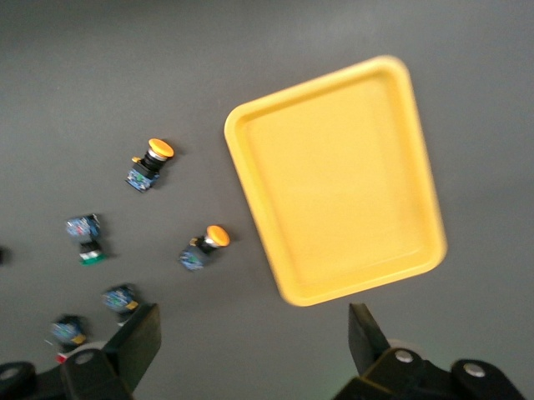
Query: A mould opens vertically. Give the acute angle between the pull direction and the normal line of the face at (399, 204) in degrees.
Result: 0
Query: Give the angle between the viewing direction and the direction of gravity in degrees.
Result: 15
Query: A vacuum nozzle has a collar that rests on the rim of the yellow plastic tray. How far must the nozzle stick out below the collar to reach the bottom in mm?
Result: 28
